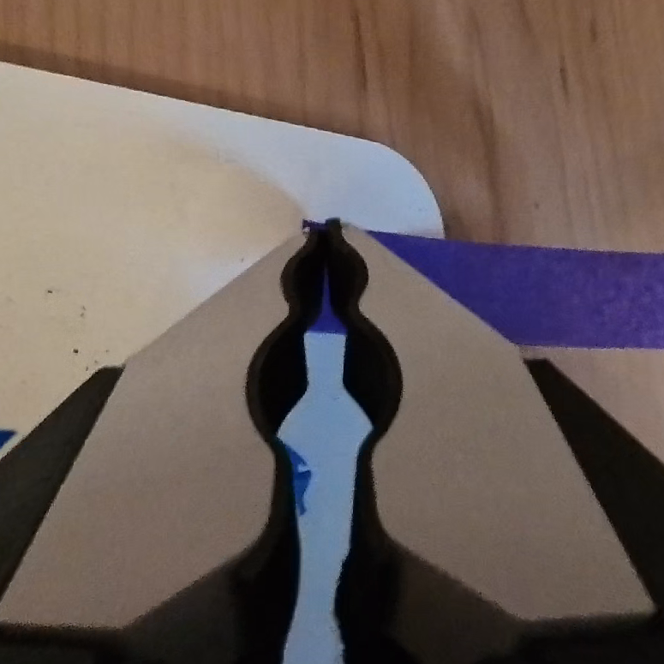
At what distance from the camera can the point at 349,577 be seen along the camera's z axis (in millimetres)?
151

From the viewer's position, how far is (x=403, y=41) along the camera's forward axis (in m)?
0.176

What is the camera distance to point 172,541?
7.3cm

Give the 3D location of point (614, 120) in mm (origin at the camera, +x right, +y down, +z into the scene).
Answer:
(86, -65, 206)

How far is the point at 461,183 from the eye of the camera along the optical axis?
0.586ft

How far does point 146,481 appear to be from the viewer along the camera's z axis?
3.15 inches

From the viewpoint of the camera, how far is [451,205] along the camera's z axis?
0.177m

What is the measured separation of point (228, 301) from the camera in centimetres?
11.0

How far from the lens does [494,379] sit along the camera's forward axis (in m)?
0.094

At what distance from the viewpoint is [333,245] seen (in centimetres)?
12.7
